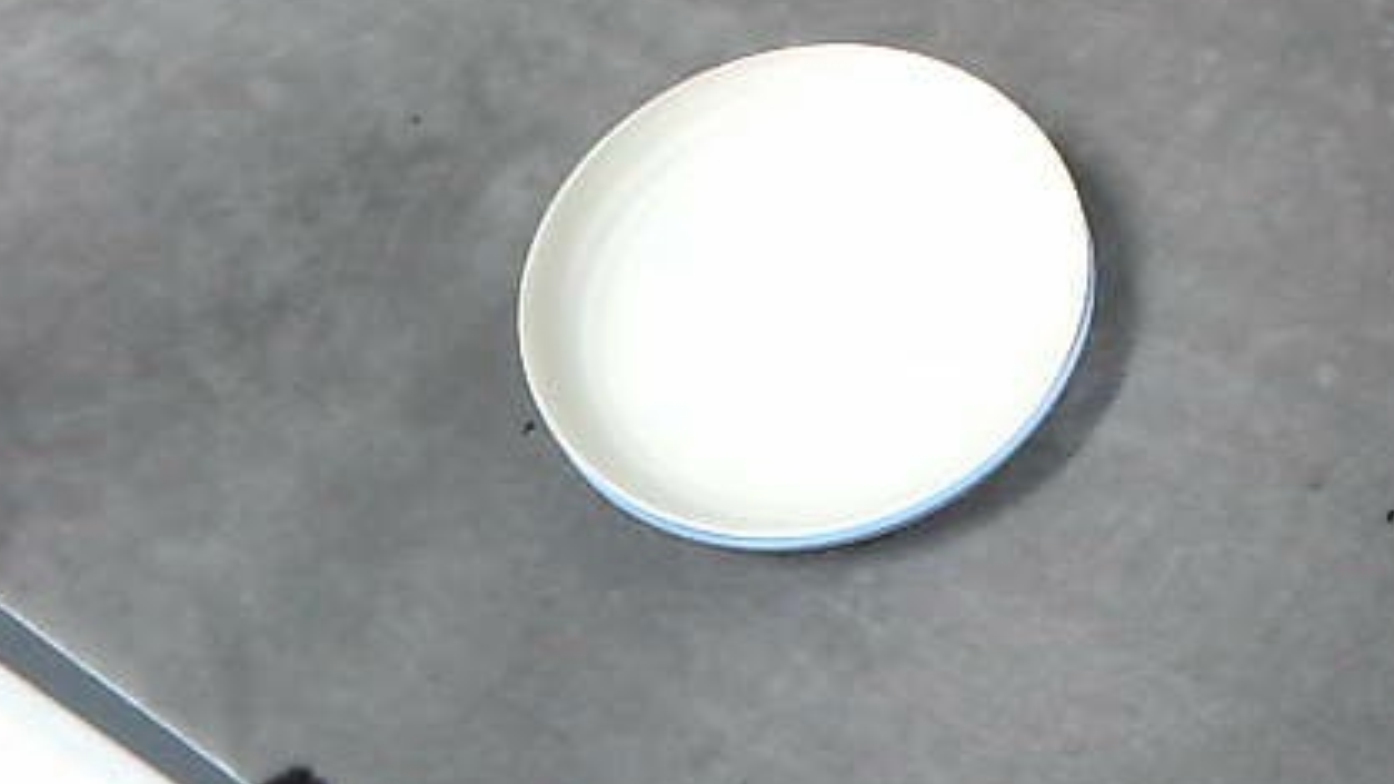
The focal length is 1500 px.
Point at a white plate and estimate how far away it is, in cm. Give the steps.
Pixel: (805, 288)
Edge pixels: (531, 389), (1078, 206)
Apparent size = sqrt((1078 - 531)**2 + (389 - 206)**2) = 577 px
True size ~ 20.2 cm
Depth = focal length * true size / apparent size = 1500 * 20.2 / 577 = 52.5 cm
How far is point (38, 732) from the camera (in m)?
0.52
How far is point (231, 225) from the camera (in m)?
0.63
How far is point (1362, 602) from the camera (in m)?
0.45
